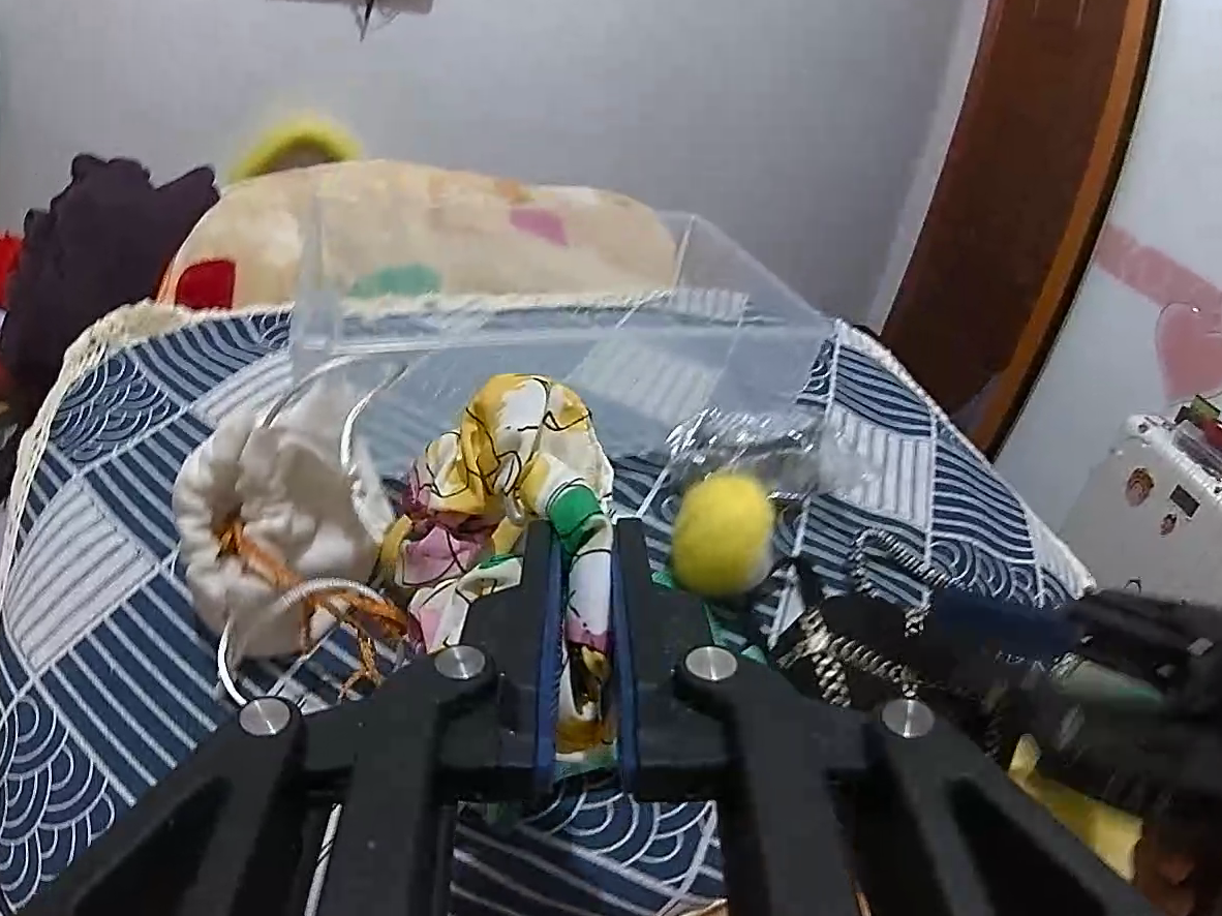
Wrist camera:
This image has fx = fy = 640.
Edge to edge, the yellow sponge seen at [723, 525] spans 3.7 centimetres.
